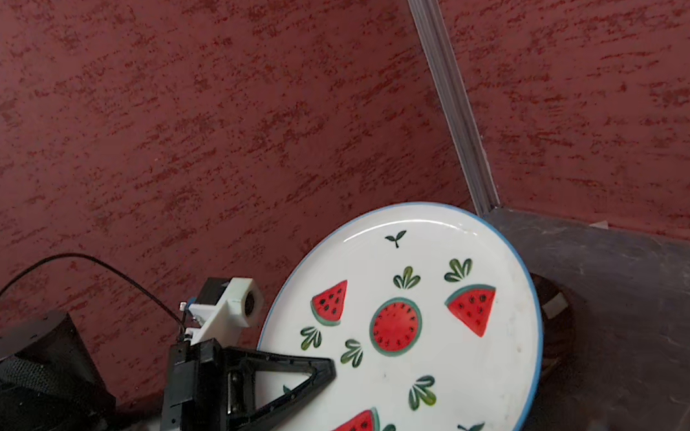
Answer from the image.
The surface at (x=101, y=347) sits 0.607 meters from the camera.
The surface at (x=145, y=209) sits 0.604 meters from the camera.
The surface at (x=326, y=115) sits 0.694 meters from the camera.
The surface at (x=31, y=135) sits 0.541 meters from the camera.
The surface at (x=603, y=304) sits 0.488 meters from the camera.
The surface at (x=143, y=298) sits 0.620 meters from the camera.
